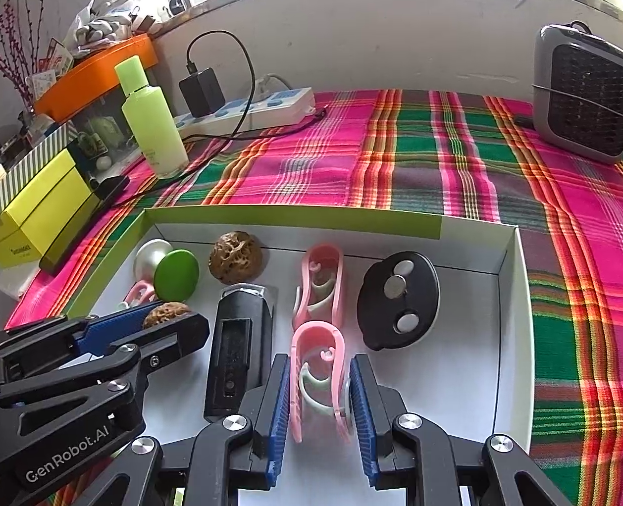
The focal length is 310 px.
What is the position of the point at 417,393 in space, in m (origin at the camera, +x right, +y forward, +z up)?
(0.045, 0.112, -0.058)

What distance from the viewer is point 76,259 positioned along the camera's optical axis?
263mm

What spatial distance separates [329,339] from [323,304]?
2.1cm

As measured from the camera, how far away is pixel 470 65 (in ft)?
1.226

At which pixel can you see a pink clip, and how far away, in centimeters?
(318, 377), 11.5 centimeters

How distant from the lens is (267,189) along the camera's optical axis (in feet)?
0.803

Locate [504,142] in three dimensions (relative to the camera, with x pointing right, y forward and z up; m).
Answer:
(0.184, 0.240, 0.113)

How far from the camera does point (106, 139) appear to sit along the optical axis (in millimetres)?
450

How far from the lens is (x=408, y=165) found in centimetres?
23.0

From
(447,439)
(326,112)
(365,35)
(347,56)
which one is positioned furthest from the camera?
(347,56)

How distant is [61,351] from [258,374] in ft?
0.348

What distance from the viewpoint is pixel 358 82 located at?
460mm

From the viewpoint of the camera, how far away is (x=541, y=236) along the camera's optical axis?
0.155m

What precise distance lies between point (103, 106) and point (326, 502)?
615 mm

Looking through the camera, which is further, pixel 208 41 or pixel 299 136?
pixel 208 41

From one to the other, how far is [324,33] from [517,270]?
0.488 metres

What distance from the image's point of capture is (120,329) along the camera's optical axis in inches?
5.26

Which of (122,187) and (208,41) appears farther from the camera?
(208,41)
